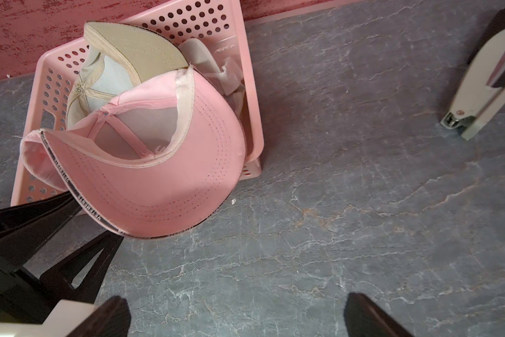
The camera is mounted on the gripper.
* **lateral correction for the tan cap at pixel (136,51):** Left
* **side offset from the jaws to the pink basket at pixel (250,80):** Right: 1.7 centimeters
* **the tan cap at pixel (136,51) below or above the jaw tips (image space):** Above
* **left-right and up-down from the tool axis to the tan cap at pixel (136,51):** Left: 13.6 centimeters, up: 8.7 centimeters
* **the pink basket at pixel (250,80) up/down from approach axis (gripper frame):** Up: 6.0 centimeters
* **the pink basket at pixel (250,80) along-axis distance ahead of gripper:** 22.0 centimeters
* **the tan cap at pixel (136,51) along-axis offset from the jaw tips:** 29.3 centimeters
